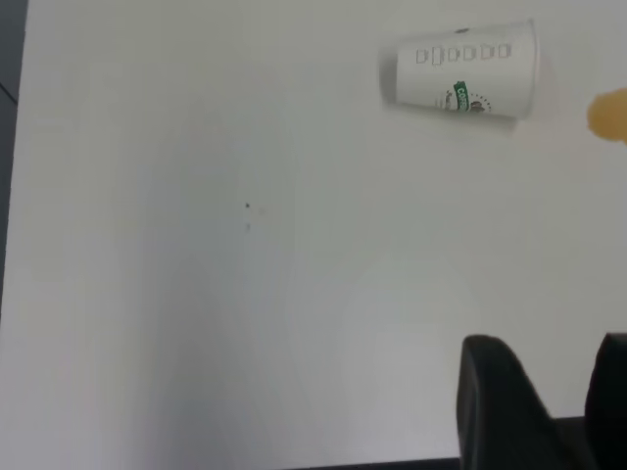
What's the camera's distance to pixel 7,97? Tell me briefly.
42.9 in.
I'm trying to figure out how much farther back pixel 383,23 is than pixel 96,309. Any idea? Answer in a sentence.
It's 3.3 in deeper.
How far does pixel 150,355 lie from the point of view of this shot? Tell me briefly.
Roughly 20.6 in.
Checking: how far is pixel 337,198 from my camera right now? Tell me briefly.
Depth: 22.2 in.
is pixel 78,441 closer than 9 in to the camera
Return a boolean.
False
